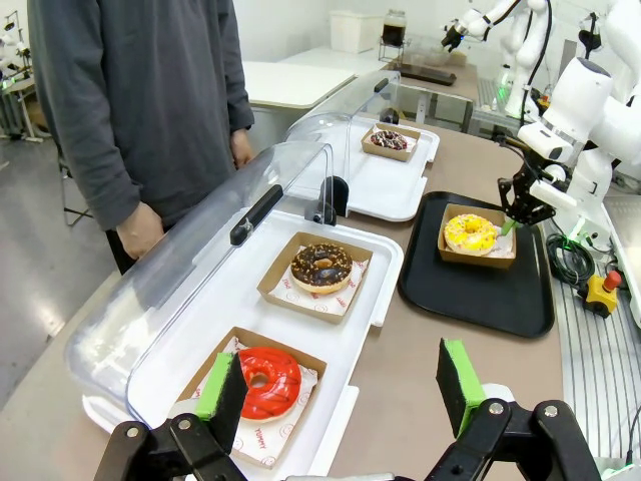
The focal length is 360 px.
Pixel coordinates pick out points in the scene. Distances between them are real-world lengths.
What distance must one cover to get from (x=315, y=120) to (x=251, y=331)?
0.41m

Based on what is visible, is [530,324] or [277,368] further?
[530,324]

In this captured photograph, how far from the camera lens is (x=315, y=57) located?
1.88 m

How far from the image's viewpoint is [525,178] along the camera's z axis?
1.640ft

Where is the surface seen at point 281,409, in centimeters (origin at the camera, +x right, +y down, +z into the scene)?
(-4.2, 18.1, 37.3)

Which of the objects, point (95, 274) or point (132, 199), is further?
point (95, 274)

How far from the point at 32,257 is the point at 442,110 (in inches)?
125.64

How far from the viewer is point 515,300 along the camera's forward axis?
0.54 m

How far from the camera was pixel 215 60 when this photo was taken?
672 millimetres

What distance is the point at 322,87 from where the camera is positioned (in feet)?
4.34

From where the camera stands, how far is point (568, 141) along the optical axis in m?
0.46

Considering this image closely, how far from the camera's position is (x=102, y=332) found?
0.28 metres

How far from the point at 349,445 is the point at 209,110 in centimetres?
63.6

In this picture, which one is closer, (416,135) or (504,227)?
(504,227)

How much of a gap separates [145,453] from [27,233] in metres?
2.71

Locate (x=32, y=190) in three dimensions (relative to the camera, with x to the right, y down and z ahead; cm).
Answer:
(-242.0, -46.3, 234.8)

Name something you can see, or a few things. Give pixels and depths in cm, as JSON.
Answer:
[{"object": "tray", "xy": [471, 296], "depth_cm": 54.3}, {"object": "donut", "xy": [470, 232], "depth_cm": 60.3}]

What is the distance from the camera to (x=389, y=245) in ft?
1.96
